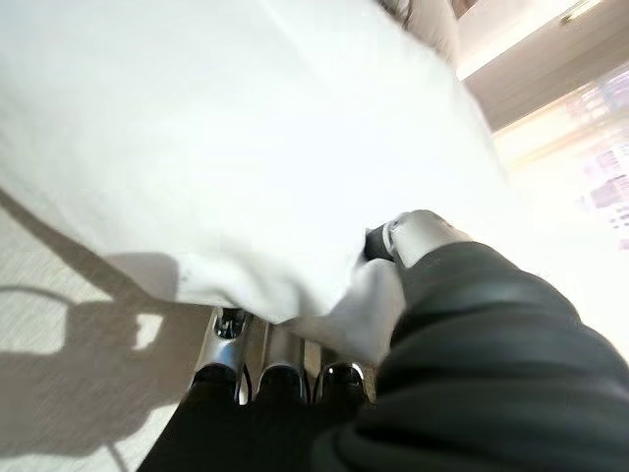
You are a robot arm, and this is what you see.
Input: How far is the point at (567, 227) from me, looking through this camera?
(a) 15.07 m
(b) 8.69 m
(c) 2.89 m
(d) 5.01 m
Output: (c) 2.89 m
